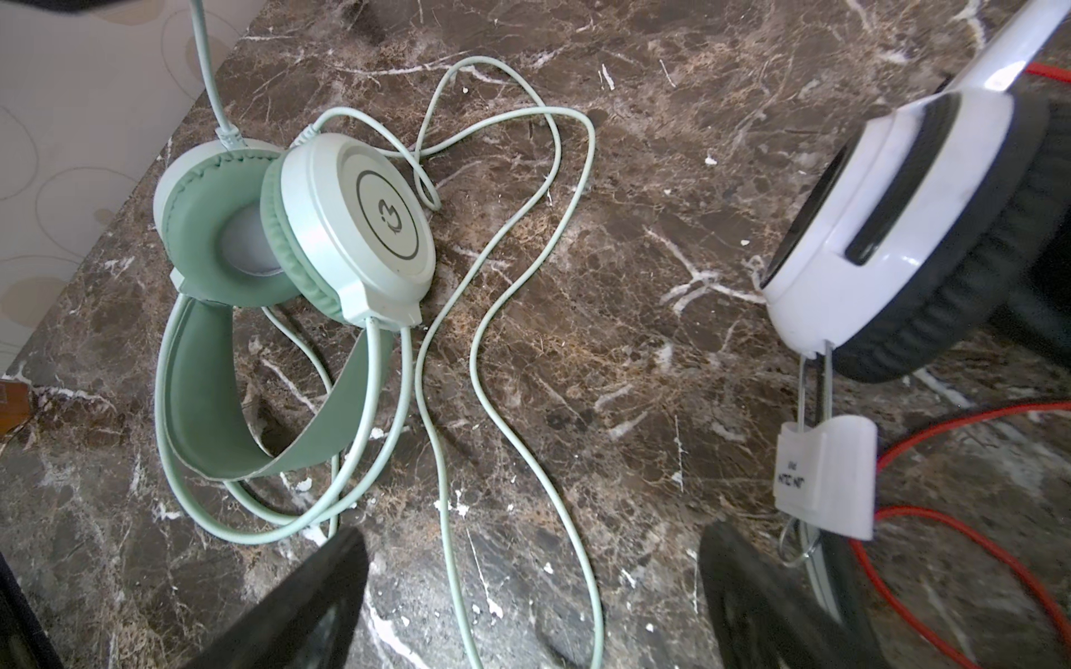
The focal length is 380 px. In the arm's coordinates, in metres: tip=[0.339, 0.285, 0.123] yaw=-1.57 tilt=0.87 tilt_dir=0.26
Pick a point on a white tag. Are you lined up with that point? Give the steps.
White tag: at (827, 458)
Going straight down, the gripper lands at: (593, 513)
Offset right in the picture ≈ 0.085 m
Offset up in the picture ≈ 0.020 m
Picture right, in the arm's axes = (cos(yaw), sin(yaw)) = (cos(-1.57), sin(-1.57)) = (0.001, -1.000)
Picture up, in the arm's axes = (-sin(yaw), cos(yaw)) = (1.000, 0.001)
Move = offset right * picture right + offset up * picture up = 0.085 * (0.001, -1.000) + 0.020 * (1.000, 0.001) = (0.020, -0.085) m
New position = tip + move = (0.339, 0.285) + (0.020, -0.085) = (0.359, 0.200) m
Length of the move = sqrt(0.020^2 + (-0.085)^2) = 0.087 m
Lined up (within 0.02 m)? 0.087 >= 0.02, so no
